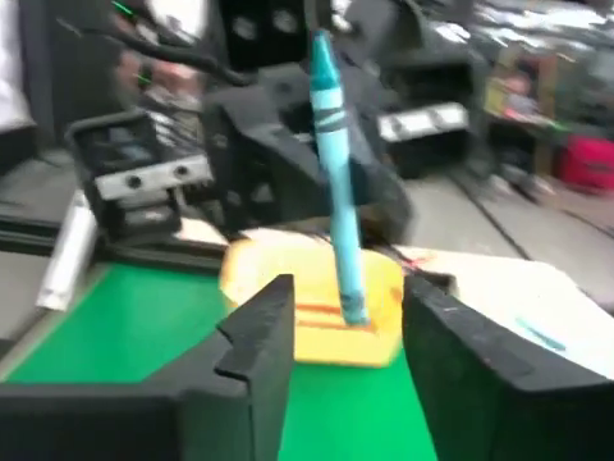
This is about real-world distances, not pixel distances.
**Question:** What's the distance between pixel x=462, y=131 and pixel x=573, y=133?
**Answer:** Estimated: 203.7 inches.

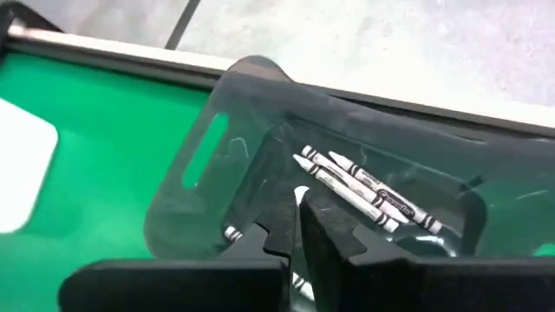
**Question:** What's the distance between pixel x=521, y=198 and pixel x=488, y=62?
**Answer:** Estimated: 44.4 inches.

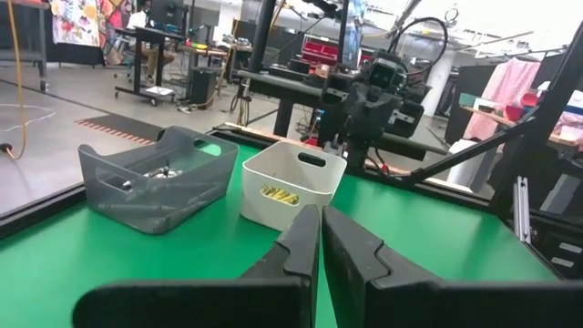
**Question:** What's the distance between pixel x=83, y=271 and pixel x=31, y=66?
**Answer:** Estimated: 203.7 inches.

